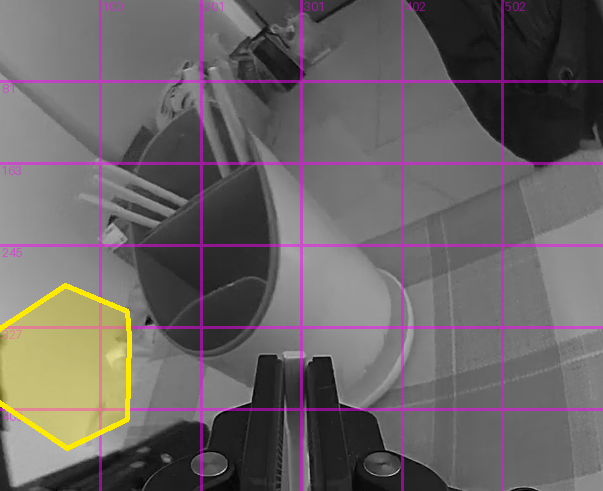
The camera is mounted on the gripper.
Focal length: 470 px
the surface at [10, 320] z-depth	100cm
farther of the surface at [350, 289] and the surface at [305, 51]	the surface at [305, 51]
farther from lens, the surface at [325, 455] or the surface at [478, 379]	the surface at [478, 379]
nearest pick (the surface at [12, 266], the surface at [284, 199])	the surface at [284, 199]
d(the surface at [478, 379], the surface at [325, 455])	18cm
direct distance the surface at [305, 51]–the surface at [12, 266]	148cm
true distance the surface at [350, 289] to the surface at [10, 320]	108cm
